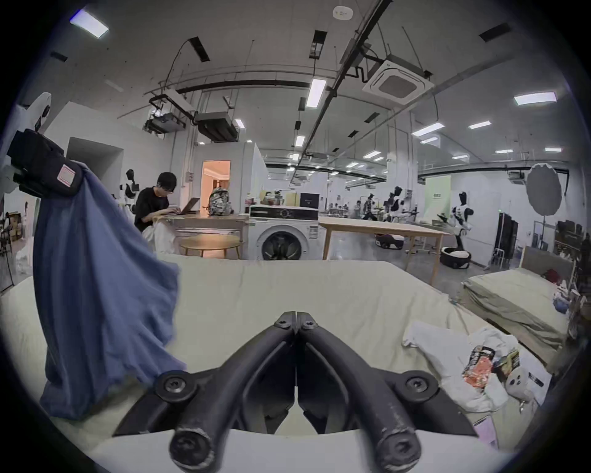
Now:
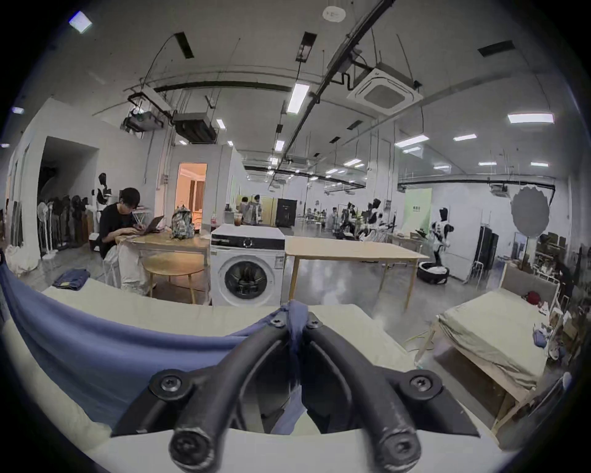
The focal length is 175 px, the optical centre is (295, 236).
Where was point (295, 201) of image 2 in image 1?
[317, 196]
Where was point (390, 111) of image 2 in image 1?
[405, 101]
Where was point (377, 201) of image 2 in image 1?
[398, 189]
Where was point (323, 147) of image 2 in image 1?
[342, 142]
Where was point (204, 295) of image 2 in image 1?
hidden
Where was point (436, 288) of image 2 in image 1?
[459, 272]
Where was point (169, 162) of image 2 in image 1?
[193, 160]
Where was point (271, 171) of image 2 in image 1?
[291, 168]
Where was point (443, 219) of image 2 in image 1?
[463, 203]
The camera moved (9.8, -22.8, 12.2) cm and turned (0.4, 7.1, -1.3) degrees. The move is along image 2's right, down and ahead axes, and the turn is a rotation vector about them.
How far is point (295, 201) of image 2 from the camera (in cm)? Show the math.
In image 1: (317, 196)
Lens distortion: small
With the camera's turn undone = (317, 196) rotated by (-0.4, -7.1, 1.3) degrees = (296, 198)
Disparity in y = 198 - 201 = -3 px, too small to triangulate
Estimated depth ≈ 799.9 cm
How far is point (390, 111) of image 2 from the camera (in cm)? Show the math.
In image 1: (405, 101)
Lens distortion: too large to triangulate
Estimated depth ≈ 254.8 cm
